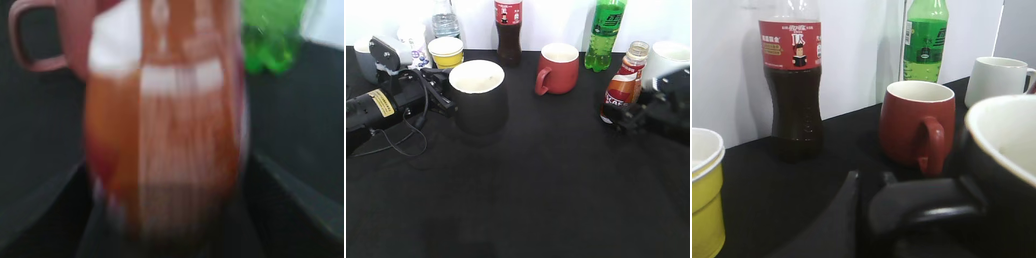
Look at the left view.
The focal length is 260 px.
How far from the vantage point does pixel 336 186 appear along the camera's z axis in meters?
0.198
